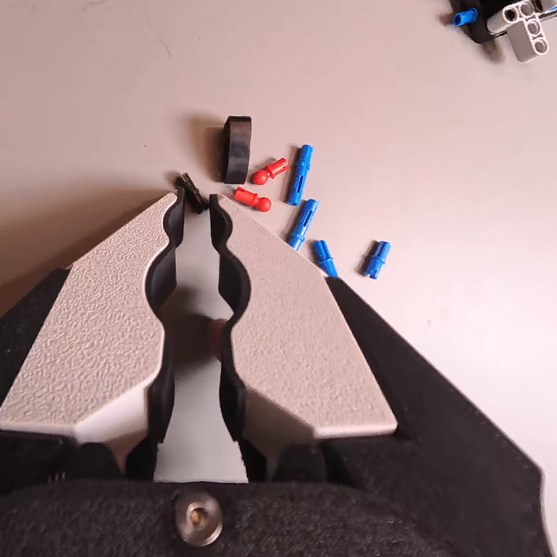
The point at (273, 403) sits 71mm from the camera.
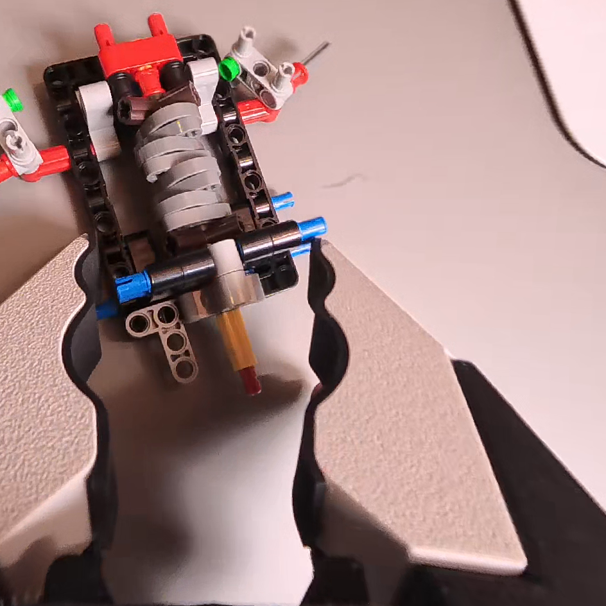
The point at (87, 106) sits 132mm from the camera.
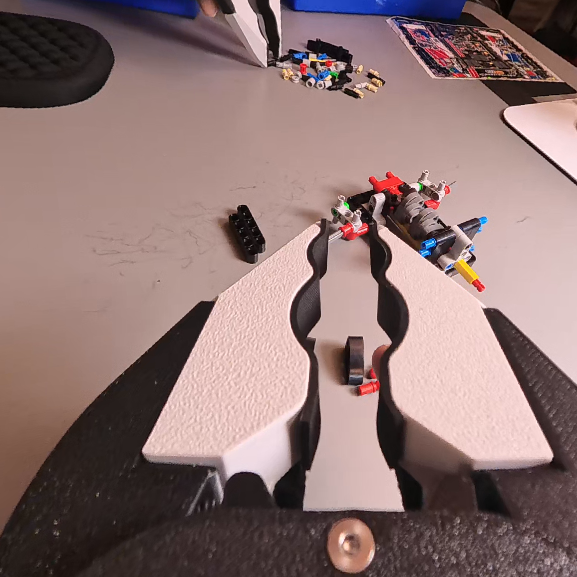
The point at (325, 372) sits 219mm from the camera.
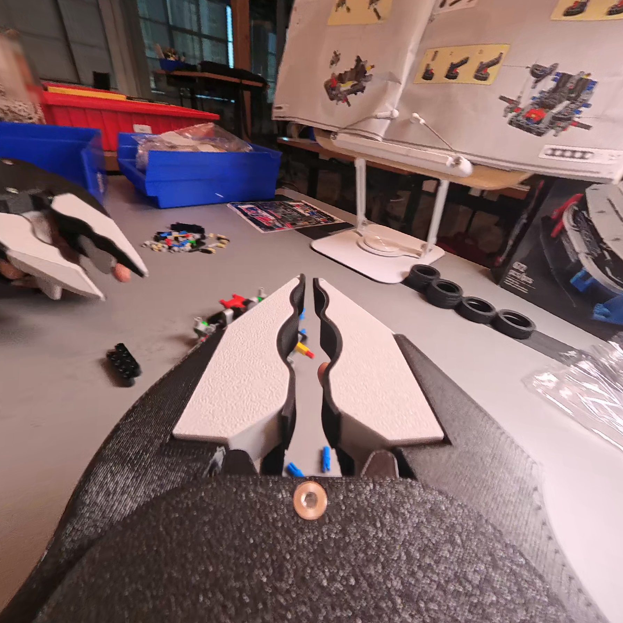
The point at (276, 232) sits 513mm from the camera.
